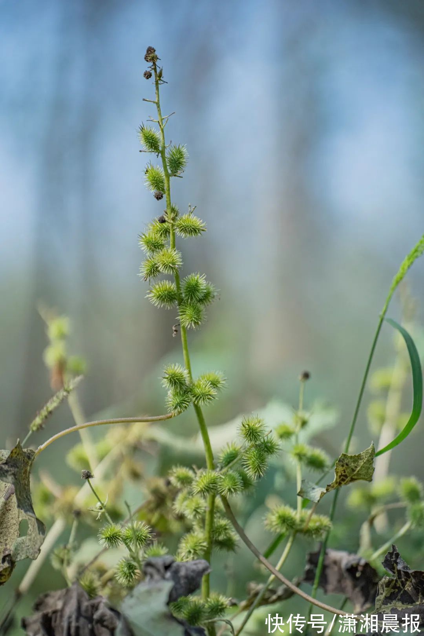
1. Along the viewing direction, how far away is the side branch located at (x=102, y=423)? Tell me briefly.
0.397 m or so.
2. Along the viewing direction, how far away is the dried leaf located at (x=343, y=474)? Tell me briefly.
0.397 m or so.
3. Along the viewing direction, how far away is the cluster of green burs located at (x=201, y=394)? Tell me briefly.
0.395 m or so.
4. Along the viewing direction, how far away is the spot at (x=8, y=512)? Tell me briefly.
0.385 m or so.
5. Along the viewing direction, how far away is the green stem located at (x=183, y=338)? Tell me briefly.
0.398 m or so.
